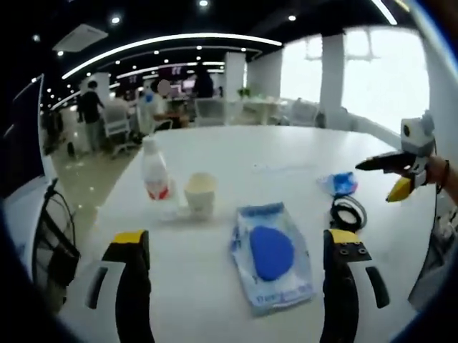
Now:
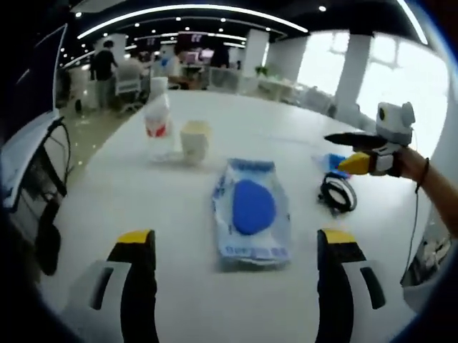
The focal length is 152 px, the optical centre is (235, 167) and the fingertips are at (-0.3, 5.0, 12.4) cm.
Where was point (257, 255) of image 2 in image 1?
[286, 298]
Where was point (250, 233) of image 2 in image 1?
[274, 278]
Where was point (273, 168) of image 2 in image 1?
[283, 209]
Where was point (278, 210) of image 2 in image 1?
[296, 249]
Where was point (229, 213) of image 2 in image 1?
[251, 264]
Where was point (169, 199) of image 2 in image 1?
[189, 259]
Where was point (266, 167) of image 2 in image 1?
[276, 209]
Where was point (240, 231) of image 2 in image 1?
[265, 279]
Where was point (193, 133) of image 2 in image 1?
[200, 193]
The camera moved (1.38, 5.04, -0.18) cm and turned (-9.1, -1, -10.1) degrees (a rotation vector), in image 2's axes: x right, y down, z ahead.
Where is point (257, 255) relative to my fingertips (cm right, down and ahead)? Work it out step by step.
Match in image 1: (286, 298)
Lens distortion: too large to triangulate
Estimated depth ≈ 16.4 cm
Right of the camera ≈ 2.8 cm
Down from the camera ≈ 11.0 cm
Offset = (right, down, depth) - fingertips = (2.8, 11.0, 16.4) - (-0.3, 5.0, 12.4) = (3.1, 6.0, 4.0) cm
Is that point where the fingertips would close? no
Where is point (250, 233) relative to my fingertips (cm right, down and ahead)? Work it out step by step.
Match in image 1: (274, 278)
Lens distortion: too large to triangulate
Estimated depth ≈ 20.3 cm
Right of the camera ≈ 2.2 cm
Down from the camera ≈ 9.5 cm
Offset = (right, down, depth) - fingertips = (2.2, 9.5, 20.3) - (-0.3, 5.0, 12.4) = (2.5, 4.5, 7.9) cm
Is that point where the fingertips would close? no
